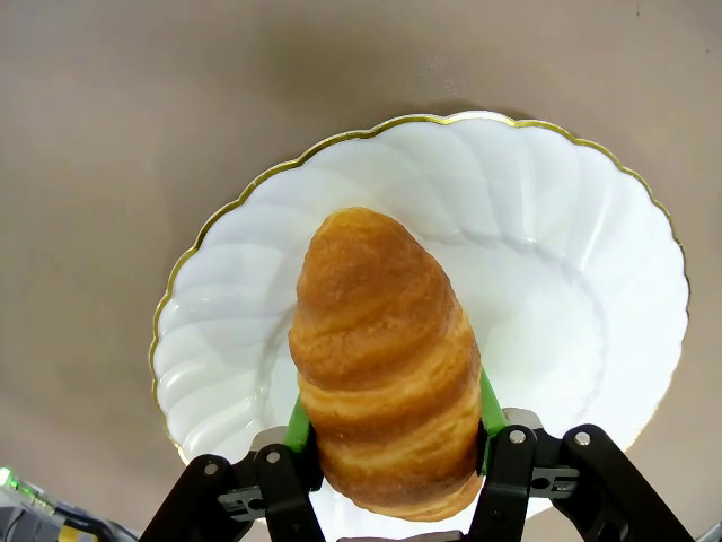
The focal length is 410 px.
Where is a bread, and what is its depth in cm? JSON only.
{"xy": [385, 350], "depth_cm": 9.6}
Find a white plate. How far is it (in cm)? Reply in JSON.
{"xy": [553, 242], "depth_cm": 12.2}
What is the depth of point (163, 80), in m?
0.101
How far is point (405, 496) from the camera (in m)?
0.107
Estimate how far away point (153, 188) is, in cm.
11.7
